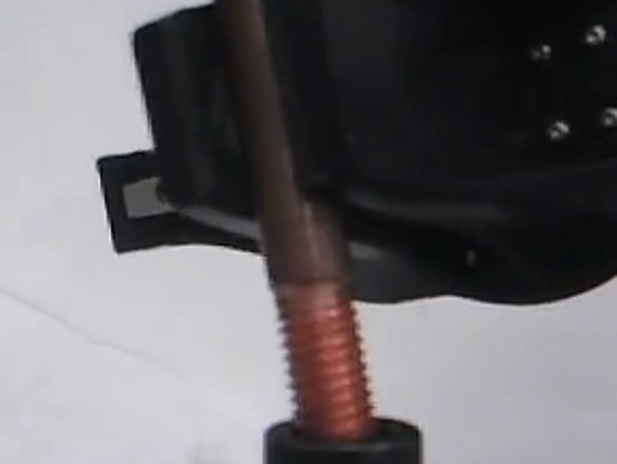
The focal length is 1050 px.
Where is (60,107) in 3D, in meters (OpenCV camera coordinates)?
(-0.158, -0.079, 0.682)

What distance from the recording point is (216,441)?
0.67 meters

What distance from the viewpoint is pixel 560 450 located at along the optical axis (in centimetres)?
67.0

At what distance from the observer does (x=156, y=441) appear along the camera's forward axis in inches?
25.51

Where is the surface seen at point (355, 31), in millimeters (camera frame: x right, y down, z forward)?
(7, -28, 149)

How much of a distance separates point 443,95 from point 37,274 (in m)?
0.60

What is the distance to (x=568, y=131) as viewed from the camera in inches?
6.47

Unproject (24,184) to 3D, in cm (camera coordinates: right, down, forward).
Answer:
(-18.7, -3.1, 70.3)

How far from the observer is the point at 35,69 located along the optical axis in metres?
0.68

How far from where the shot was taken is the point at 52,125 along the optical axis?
0.69 m

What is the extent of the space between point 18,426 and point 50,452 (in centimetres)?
2.6

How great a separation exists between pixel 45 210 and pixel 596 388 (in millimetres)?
376

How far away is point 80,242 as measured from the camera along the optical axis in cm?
70.9

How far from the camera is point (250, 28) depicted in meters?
0.12

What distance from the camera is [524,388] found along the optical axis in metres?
0.66
